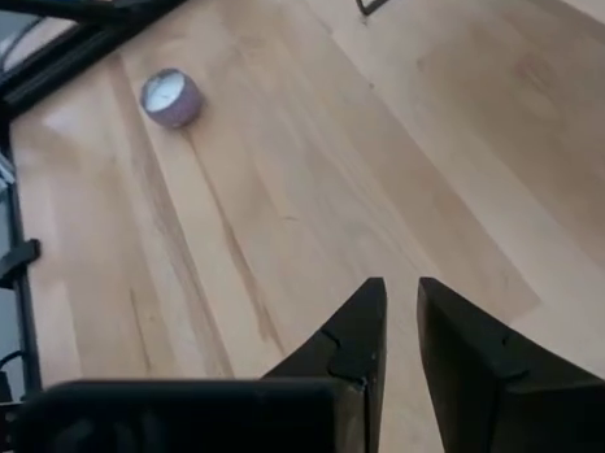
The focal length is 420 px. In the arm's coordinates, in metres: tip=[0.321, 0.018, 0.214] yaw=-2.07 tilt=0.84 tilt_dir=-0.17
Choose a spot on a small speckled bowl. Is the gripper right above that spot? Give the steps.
Small speckled bowl: at (181, 110)
Going straight down, the gripper lands at: (476, 364)
Offset right in the picture ≈ -0.276 m
Offset up in the picture ≈ 0.262 m
Picture right, in the arm's axes = (cos(yaw), sin(yaw)) = (cos(-2.07), sin(-2.07)) = (-0.479, -0.878)
Picture up, in the arm's axes = (-sin(yaw), cos(yaw)) = (0.878, -0.479)
Move = offset right · picture right + offset up · picture up = -0.276 · (-0.479, -0.878) + 0.262 · (0.878, -0.479) = (0.362, 0.117) m
Target = tip + move = (0.321, 0.018) + (0.362, 0.117) = (0.683, 0.135) m
Length of the move = √(0.362² + 0.117²) = 0.380 m
Lined up (within 0.02 m)? 0.380 ≥ 0.02, so no
